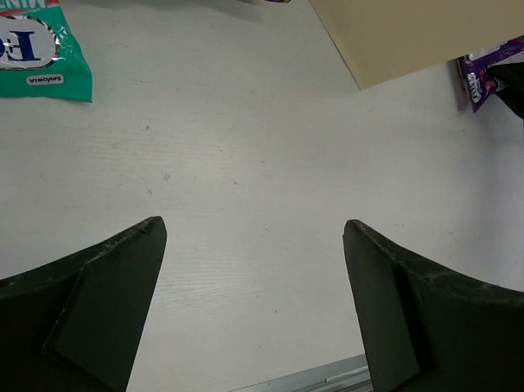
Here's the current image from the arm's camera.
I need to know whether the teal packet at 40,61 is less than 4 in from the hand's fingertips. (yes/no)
no
